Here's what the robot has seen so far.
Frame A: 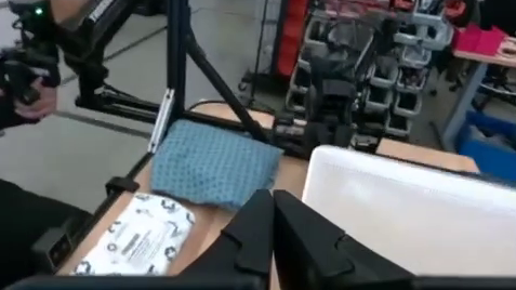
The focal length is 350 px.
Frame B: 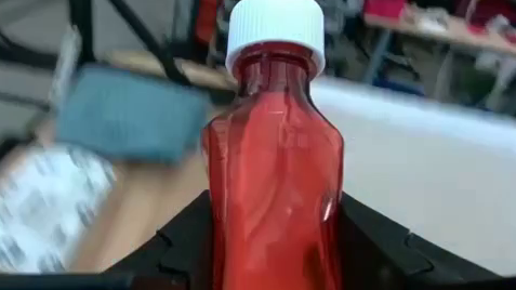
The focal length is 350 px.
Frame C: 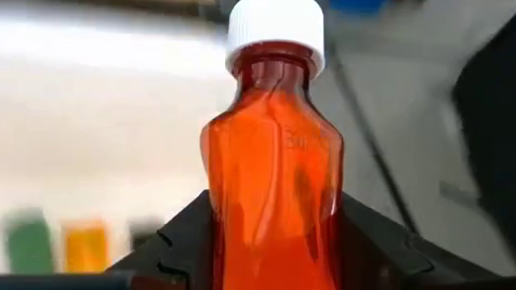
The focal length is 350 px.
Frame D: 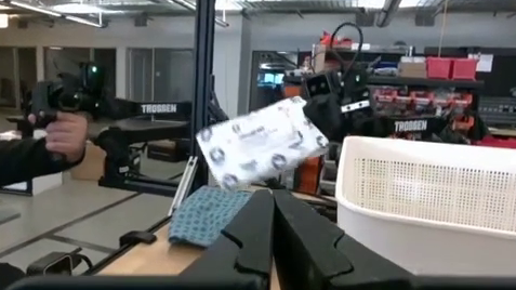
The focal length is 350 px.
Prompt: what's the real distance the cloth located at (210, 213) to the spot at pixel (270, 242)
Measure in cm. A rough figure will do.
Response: Roughly 54 centimetres in a straight line.

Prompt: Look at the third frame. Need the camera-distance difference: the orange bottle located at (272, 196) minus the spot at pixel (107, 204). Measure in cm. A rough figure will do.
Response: Approximately -32 centimetres.

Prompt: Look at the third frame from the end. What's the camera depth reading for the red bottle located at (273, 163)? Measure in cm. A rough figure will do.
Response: About 8 centimetres from the camera.

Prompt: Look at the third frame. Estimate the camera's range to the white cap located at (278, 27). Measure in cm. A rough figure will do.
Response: The white cap located at (278, 27) sits about 9 centimetres away.

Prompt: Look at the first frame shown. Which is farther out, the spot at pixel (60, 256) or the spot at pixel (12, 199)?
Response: Farther: the spot at pixel (12, 199)

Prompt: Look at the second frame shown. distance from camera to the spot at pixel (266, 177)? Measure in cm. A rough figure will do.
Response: It's 8 centimetres away.

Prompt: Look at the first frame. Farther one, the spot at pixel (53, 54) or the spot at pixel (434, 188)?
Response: the spot at pixel (53, 54)

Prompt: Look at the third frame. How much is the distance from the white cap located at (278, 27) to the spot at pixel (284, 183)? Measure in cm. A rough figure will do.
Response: My estimate is 4 centimetres.

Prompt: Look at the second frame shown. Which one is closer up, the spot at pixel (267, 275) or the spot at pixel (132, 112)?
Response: The spot at pixel (267, 275) is nearer the lens.

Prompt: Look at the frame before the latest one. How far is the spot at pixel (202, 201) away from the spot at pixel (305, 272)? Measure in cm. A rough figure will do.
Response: Around 3 centimetres.

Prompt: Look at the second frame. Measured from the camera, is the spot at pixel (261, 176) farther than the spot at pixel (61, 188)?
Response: no

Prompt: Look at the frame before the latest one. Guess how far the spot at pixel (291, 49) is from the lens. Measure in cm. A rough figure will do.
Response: It's roughly 9 centimetres from the lens.

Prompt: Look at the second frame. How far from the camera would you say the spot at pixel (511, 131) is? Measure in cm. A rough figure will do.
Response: Approximately 43 centimetres.

